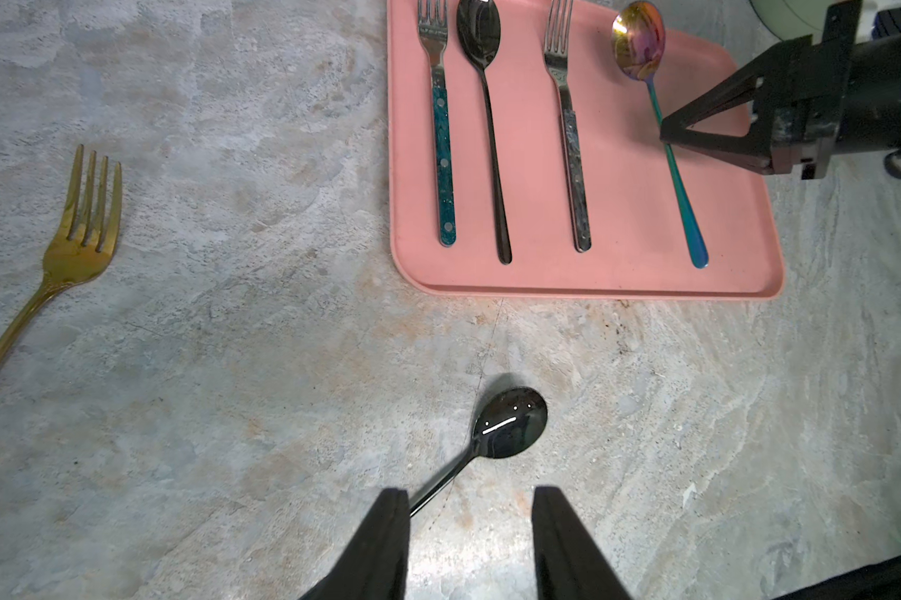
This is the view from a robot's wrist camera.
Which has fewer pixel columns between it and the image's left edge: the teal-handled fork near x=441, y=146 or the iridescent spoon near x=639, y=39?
the teal-handled fork
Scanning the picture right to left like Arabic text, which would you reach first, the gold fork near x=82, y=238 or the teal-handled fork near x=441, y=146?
the teal-handled fork
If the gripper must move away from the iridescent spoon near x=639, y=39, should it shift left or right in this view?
left
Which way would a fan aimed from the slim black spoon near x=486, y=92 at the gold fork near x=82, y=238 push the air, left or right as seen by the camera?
left
